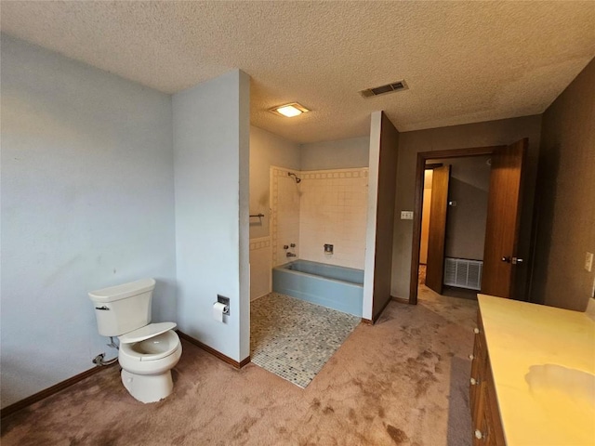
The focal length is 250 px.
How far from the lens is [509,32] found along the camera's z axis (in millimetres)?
1423

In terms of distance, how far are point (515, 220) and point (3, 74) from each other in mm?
4090

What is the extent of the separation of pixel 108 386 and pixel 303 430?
1494mm

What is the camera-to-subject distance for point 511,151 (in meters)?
2.57

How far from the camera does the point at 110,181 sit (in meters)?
2.02

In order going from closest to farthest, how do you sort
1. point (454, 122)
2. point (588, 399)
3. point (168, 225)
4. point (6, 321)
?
point (588, 399) < point (6, 321) < point (168, 225) < point (454, 122)

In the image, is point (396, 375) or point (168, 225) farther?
point (168, 225)

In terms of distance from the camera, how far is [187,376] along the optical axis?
1985 millimetres

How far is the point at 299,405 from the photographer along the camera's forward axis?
172 centimetres

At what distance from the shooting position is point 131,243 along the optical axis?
7.15ft

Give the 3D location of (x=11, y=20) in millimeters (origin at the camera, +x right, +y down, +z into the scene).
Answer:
(-1615, -1142, 1419)

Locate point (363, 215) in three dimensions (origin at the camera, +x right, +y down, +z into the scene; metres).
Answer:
(1.00, -0.12, 3.79)

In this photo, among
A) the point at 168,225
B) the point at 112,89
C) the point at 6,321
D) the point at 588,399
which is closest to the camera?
the point at 588,399

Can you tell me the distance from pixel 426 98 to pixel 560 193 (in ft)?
4.60

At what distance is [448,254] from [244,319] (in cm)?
377

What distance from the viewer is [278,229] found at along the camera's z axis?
3922 mm

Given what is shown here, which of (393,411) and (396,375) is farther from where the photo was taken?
(396,375)

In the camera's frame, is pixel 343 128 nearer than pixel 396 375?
No

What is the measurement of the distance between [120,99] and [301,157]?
273cm

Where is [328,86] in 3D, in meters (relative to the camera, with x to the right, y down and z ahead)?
(0.26, -1.16, 2.13)

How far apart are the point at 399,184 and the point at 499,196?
1.13 metres

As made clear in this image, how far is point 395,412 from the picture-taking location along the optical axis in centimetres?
169

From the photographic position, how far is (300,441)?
1.46 m
